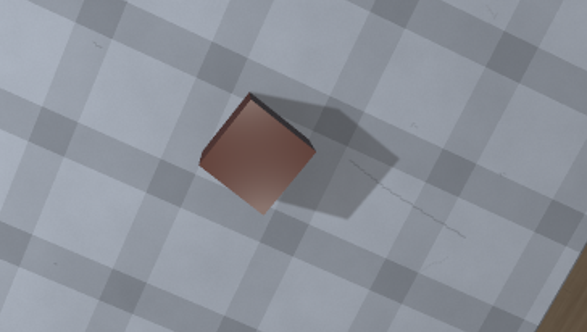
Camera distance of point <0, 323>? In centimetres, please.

About 33.6 cm.

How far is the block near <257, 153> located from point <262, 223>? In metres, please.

I'd say 0.050 m.

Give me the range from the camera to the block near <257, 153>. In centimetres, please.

Depth: 29.7 cm.

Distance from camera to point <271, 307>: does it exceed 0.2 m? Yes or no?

Yes.

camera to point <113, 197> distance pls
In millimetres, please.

Estimated at 329 mm.

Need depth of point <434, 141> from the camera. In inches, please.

The depth is 13.2 in.

